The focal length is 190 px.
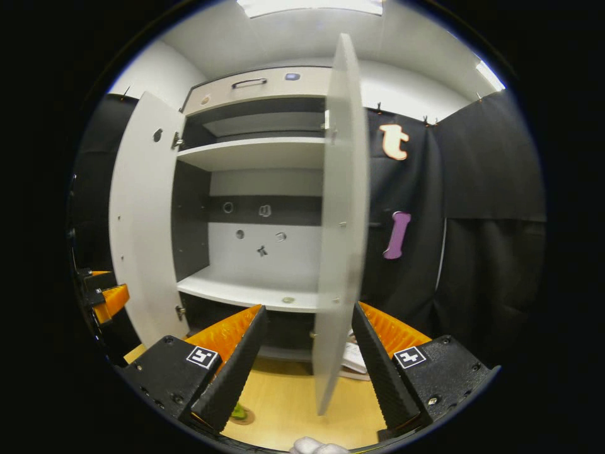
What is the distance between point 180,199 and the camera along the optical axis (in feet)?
1.713

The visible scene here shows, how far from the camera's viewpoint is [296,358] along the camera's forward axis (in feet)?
1.381

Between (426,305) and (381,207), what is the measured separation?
33.24 inches

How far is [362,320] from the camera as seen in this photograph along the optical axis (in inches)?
4.41

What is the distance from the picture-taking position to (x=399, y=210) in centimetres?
96.1

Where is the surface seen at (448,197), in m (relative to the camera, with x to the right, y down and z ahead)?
(0.891, -0.236, 0.885)

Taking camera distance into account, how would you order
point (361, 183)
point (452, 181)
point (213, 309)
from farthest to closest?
1. point (452, 181)
2. point (213, 309)
3. point (361, 183)

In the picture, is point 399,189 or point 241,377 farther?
point 399,189

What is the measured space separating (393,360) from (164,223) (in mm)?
598

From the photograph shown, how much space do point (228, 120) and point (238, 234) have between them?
1.628 feet

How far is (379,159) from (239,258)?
0.911m

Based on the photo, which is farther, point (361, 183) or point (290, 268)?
point (290, 268)

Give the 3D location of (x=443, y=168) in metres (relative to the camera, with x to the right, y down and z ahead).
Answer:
(0.893, -0.457, 0.884)

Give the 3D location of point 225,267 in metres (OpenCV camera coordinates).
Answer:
(-0.316, 0.179, 0.718)

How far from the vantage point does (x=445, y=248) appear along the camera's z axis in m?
0.926

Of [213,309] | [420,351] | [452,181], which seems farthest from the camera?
[452,181]

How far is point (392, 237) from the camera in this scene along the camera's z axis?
97.1cm

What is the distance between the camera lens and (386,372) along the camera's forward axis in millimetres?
56

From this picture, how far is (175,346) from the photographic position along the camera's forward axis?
60mm

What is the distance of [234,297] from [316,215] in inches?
16.50

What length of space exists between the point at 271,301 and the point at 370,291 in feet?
2.412

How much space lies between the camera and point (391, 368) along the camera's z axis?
5.5cm

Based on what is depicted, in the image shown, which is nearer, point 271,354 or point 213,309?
point 271,354
